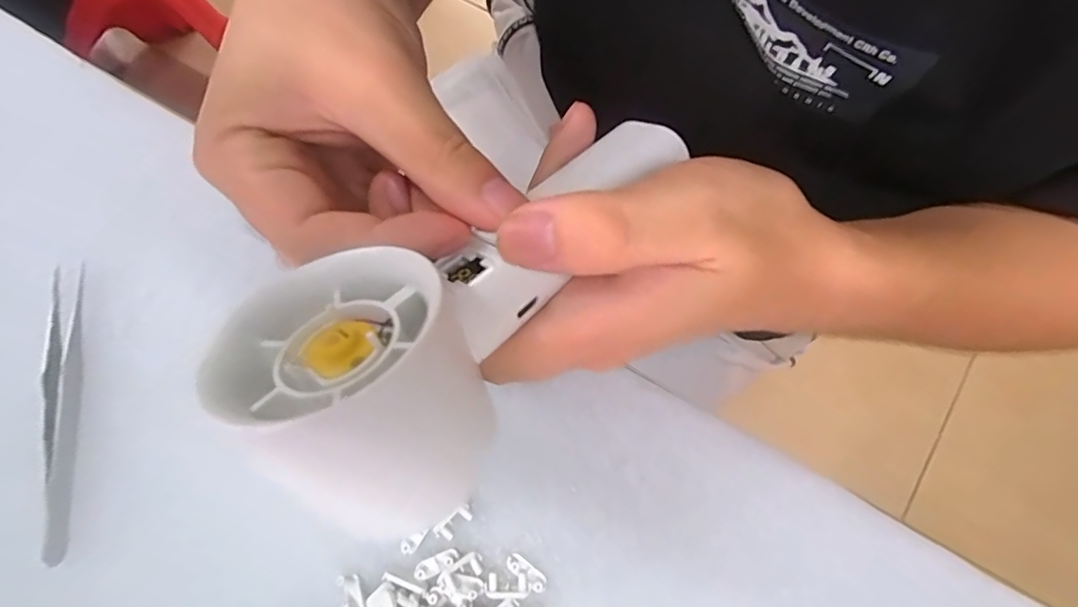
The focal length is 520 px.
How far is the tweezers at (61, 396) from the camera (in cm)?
22.4
